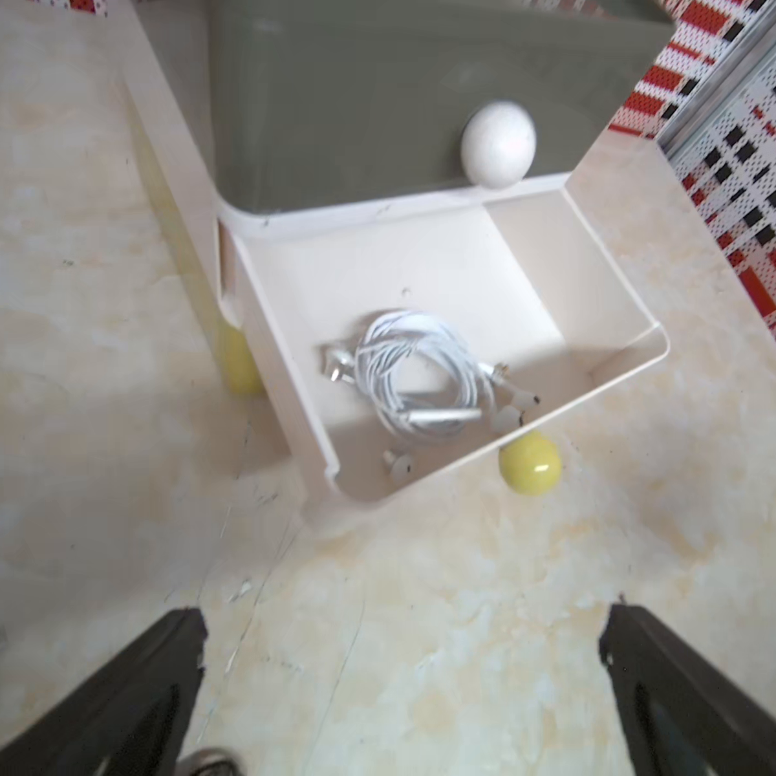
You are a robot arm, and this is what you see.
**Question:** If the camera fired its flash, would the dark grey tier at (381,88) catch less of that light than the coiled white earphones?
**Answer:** no

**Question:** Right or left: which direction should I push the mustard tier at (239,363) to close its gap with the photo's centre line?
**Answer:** right

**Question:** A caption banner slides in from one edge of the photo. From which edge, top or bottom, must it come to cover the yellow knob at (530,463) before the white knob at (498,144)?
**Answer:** bottom

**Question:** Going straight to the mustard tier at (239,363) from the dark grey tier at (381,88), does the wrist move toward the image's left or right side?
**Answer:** left

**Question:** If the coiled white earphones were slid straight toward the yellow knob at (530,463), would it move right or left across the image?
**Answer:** right

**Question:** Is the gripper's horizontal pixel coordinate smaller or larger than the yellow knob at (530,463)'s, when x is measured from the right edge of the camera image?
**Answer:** larger

